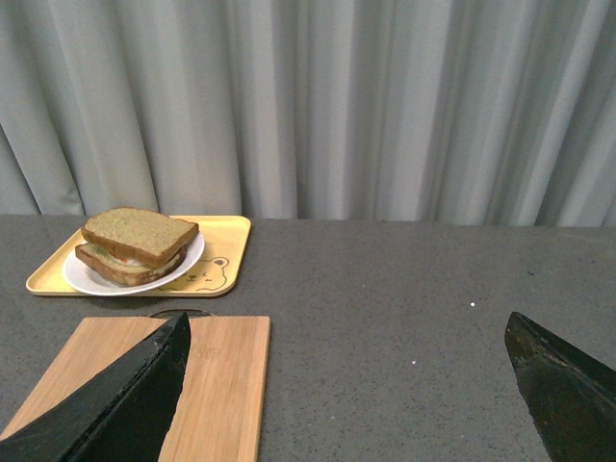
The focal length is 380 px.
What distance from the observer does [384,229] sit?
72.2 cm

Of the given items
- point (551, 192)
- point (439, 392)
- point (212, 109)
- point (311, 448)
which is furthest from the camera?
point (551, 192)

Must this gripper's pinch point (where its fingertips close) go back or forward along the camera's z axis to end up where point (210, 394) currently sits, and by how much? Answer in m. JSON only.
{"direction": "forward", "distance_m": 0.284}

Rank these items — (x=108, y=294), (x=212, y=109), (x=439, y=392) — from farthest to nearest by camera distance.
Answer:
(x=212, y=109) > (x=108, y=294) > (x=439, y=392)

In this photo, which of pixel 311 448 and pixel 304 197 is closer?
pixel 311 448

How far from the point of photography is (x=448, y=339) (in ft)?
1.561

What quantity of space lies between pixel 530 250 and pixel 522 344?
651 mm

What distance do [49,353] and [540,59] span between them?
826 millimetres

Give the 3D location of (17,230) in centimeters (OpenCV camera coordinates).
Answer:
(-55.0, -1.0, 71.8)

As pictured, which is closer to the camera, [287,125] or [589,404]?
[589,404]

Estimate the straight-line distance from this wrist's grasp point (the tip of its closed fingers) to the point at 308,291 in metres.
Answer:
0.464

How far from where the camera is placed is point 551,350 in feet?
0.272

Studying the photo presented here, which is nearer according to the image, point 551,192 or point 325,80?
point 325,80

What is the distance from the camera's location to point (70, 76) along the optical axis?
600 millimetres

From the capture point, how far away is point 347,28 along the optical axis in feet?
1.926

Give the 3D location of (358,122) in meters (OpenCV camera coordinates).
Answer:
(0.088, -0.199, 0.675)

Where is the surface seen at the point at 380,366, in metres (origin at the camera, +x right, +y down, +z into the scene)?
(0.083, 0.150, 0.440)

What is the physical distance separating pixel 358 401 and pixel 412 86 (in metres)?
0.495

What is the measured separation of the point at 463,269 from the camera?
0.606 m

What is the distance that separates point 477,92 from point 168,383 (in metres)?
0.700

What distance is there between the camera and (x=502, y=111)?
63.2cm

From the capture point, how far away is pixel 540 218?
75.3 centimetres

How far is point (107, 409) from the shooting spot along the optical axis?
0.217ft

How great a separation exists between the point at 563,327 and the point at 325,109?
0.487 meters

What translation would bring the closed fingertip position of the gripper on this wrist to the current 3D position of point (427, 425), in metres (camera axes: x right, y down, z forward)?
(0.110, 0.165, 0.276)

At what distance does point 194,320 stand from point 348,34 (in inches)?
18.92

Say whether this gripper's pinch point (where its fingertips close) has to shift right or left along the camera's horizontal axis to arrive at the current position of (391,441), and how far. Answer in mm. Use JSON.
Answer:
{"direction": "right", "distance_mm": 71}
